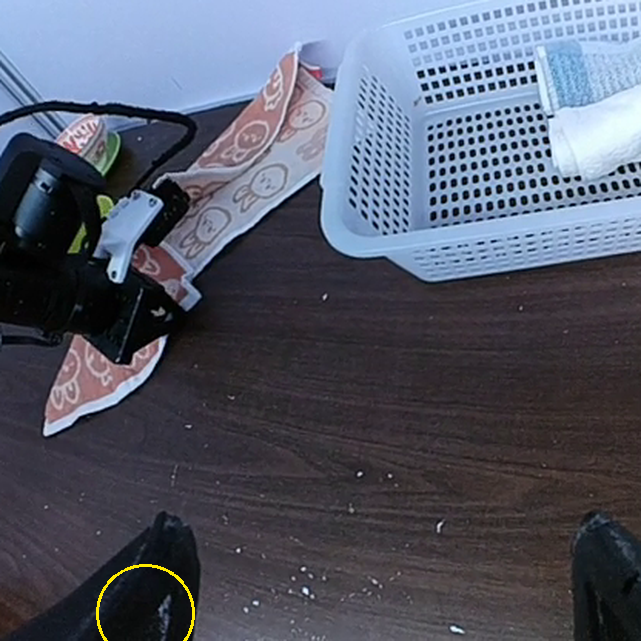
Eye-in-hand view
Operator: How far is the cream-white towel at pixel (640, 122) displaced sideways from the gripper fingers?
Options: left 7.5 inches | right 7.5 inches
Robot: right 7.5 inches
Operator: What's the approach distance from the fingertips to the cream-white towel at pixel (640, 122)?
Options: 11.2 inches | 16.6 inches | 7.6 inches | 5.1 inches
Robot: 11.2 inches
